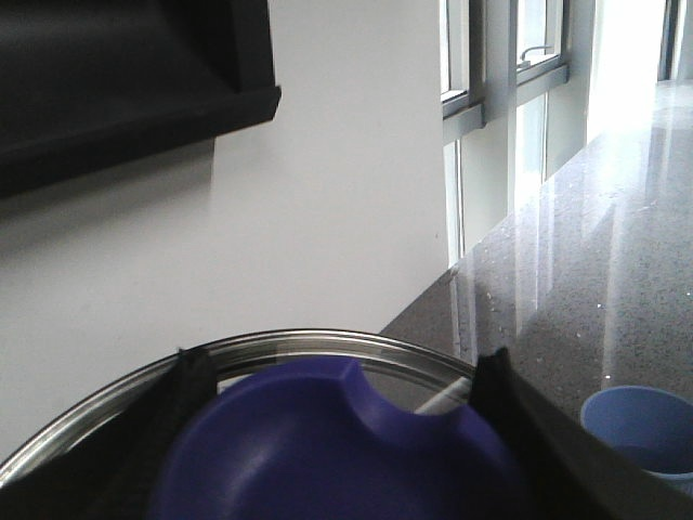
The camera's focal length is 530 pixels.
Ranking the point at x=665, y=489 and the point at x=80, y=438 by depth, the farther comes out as the point at x=80, y=438.
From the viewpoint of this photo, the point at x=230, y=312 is 44.7 cm away.
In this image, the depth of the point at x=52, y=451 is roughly 13.8 cm.
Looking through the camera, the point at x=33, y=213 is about 31.1 cm away.
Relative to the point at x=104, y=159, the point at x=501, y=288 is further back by 43.7 cm.
